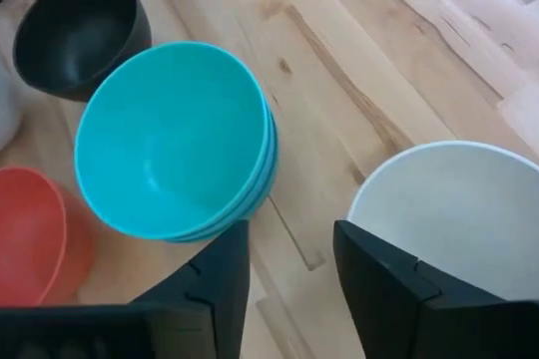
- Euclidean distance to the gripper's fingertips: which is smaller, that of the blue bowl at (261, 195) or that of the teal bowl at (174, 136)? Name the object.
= blue bowl
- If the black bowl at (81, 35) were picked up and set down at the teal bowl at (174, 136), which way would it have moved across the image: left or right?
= right
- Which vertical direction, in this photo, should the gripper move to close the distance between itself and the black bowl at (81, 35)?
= up
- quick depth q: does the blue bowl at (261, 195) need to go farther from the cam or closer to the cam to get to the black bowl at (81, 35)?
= farther
